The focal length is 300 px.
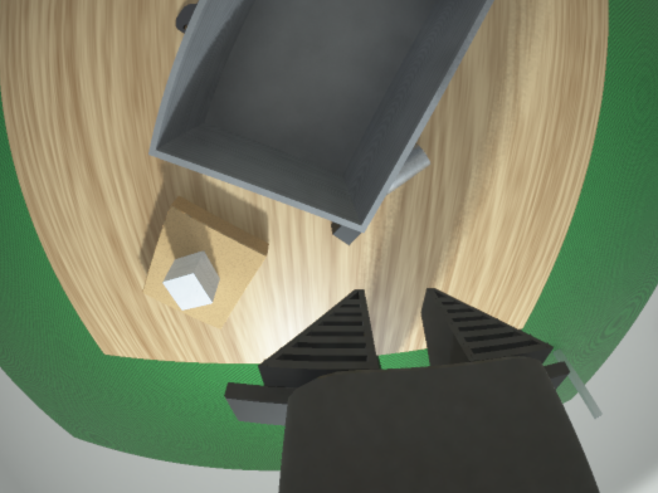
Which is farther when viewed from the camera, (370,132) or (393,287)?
(393,287)

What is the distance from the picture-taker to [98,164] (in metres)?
0.201

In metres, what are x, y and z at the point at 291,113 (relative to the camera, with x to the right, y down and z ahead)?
(-0.028, -0.095, 0.199)

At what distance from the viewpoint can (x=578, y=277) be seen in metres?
1.758

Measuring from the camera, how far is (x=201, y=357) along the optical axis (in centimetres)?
34.1

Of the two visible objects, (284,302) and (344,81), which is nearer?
(344,81)

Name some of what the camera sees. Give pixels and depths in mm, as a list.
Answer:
- box (220, 249): 235 mm
- block (344, 233): 239 mm
- bin (323, 63): 181 mm

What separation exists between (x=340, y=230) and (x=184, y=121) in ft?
0.466

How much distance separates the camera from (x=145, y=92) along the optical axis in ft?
0.582

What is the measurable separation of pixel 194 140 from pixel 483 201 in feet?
0.813

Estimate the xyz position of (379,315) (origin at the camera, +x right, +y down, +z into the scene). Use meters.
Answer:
(0.055, 0.076, 0.320)

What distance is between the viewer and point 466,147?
0.224 metres

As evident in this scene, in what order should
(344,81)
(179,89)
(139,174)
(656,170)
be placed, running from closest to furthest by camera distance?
(179,89) < (344,81) < (139,174) < (656,170)

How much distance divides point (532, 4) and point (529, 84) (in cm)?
7.8

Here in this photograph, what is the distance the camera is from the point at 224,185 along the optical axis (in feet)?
0.743

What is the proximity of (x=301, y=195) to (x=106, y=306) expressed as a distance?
0.303 metres

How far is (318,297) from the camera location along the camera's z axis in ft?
0.977

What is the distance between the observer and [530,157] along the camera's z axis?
9.10 inches
